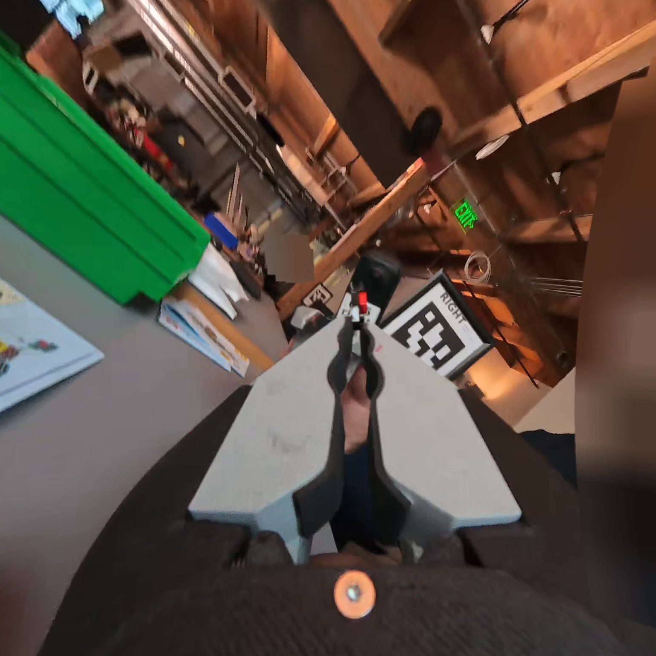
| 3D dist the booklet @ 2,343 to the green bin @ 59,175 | 19.7 centimetres. |
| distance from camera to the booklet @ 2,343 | 20.0 centimetres. |
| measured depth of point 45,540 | 13.4 centimetres. |
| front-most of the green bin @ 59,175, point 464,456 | Point 464,456. |
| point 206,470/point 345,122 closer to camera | Point 206,470. |
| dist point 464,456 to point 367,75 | 453.3 centimetres. |
